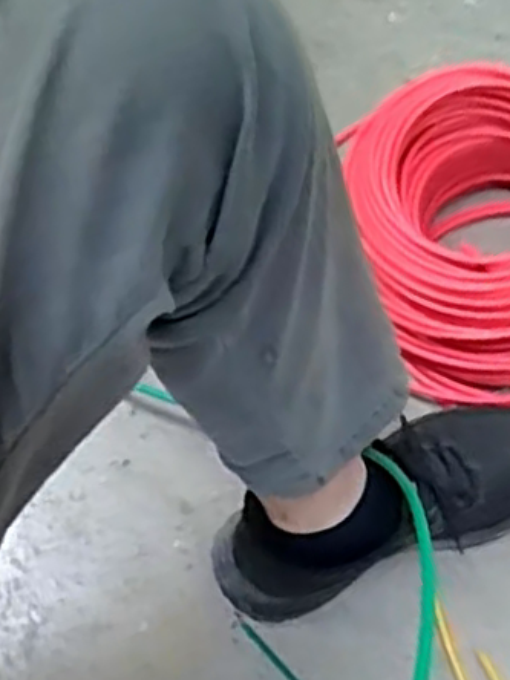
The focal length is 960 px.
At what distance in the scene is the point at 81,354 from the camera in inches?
13.10

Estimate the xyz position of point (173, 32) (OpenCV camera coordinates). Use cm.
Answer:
(-2.3, -9.0, 29.4)

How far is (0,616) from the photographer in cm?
72.6

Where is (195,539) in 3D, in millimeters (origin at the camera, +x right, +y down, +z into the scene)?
(-45, 155, 742)

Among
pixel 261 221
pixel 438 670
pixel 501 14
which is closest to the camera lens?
pixel 261 221

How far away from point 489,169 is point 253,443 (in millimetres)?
408

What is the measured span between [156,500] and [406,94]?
0.378 meters

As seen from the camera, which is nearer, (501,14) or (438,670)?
(438,670)

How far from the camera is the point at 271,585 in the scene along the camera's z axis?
677 mm

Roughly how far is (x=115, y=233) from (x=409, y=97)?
0.509 m

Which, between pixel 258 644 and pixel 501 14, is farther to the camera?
pixel 501 14

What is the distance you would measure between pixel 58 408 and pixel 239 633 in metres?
0.418

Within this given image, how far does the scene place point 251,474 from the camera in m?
0.550

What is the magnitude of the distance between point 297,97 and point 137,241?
8.7 centimetres

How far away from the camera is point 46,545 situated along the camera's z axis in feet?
2.463

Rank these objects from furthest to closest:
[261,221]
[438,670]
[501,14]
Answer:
[501,14] > [438,670] > [261,221]

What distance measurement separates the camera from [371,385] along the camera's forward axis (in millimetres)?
544

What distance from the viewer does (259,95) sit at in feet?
1.065

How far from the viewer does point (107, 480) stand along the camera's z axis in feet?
2.519

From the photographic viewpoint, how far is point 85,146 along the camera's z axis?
0.978ft

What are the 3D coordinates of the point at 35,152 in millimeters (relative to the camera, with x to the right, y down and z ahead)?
(-63, -54, 296)

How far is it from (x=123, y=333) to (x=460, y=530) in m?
0.437
